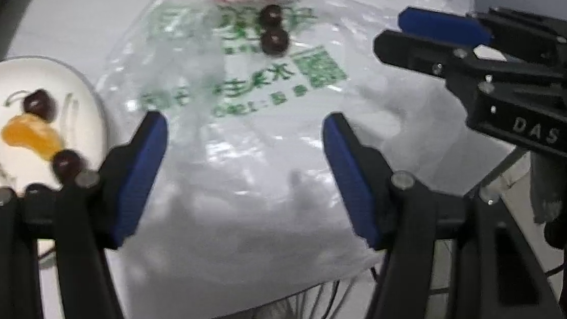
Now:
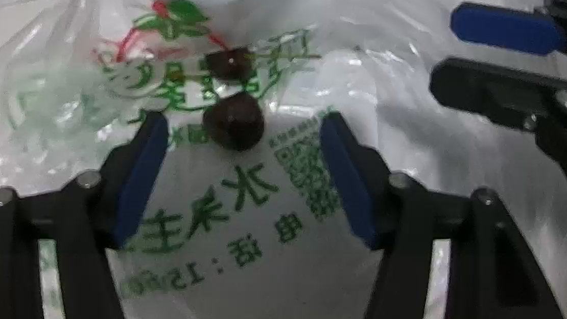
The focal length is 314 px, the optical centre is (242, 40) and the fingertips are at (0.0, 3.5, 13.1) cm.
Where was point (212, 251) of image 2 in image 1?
[261, 97]
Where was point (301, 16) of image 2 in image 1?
[310, 0]
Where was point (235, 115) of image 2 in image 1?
[275, 40]
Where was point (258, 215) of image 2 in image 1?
[284, 84]
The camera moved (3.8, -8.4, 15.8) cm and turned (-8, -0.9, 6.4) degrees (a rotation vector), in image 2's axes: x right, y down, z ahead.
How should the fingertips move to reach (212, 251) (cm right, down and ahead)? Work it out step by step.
In image 1: (261, 97)
Lens distortion: too large to triangulate
Depth by eye ≈ 11.5 cm
Right of the camera ≈ -1.3 cm
Down from the camera ≈ 9.3 cm
Offset = (right, down, depth) − fingertips = (-1.3, 9.3, 11.5) − (0.0, 3.5, 13.1) = (-1.3, 5.8, -1.6) cm
Between the fingers? no
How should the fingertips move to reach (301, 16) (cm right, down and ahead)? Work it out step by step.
In image 1: (310, 0)
Lens distortion: small
With the camera's turn undone = (310, 0) rotated by (8, 0.9, -6.4) degrees = (310, -54)
Disparity in y = -54 − 16 = -70 px
Pixels from centre = -54 − 40 = -94 px
Depth = (focal length × move down − pixels from centre × move ahead) ÷ disparity = (314 × (-8.4) − (-94) × 15.8) ÷ (-70) = (-2637.6 − (-1485.2)) ÷ (-70) = -1152.4 ÷ (-70) = 16.5 cm
Right of the camera = (x − centre x) × depth ÷ focal length = (301 − 242) × 16.5 ÷ 314 = 3.1 cm
Down from the camera = (y − centre y) × depth ÷ focal length = (16 − 40) × 16.5 ÷ 314 = -1.3 cm
Offset = (right, down, depth) − fingertips = (3.1, -1.3, 16.5) − (0.0, 3.5, 13.1) = (3.1, -4.8, 3.4) cm
Between the fingers? no
